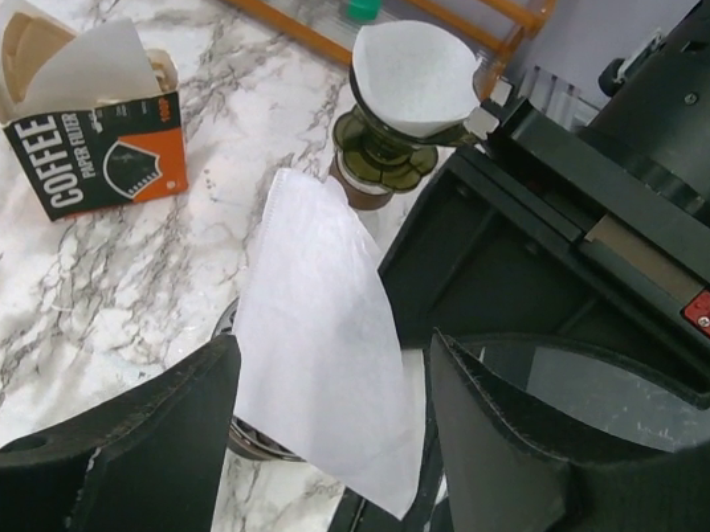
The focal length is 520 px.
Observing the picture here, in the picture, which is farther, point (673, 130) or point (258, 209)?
point (258, 209)

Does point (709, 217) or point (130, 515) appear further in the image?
point (709, 217)

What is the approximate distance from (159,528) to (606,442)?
0.07 m

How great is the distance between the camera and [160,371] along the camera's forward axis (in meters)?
0.47

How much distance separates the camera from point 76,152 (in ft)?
1.44

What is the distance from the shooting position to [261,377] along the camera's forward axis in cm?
18.7

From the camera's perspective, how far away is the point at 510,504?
7.0 cm

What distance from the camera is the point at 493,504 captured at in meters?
0.08

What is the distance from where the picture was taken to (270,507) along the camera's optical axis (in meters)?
0.45

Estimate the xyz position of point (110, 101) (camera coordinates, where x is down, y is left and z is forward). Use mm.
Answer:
(-132, 197, 420)

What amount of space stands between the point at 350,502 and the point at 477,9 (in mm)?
663

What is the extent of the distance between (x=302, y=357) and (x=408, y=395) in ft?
0.13

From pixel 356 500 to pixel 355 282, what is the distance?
1.149 feet

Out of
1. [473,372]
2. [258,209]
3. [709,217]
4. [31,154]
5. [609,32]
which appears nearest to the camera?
[473,372]

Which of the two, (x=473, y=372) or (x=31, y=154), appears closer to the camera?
(x=473, y=372)

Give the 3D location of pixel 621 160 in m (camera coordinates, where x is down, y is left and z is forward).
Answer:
(-0.029, -0.073, 0.142)

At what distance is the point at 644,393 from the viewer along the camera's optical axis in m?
0.60

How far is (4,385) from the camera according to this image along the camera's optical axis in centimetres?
42.9

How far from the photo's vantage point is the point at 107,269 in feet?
1.61

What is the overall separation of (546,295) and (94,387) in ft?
1.37

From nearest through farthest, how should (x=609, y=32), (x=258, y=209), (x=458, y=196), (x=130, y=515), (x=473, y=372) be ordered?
(x=130, y=515), (x=473, y=372), (x=458, y=196), (x=258, y=209), (x=609, y=32)

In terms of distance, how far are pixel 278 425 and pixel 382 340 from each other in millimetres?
49

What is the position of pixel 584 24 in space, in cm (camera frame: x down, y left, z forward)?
(-32.7, -31.1, 70.4)
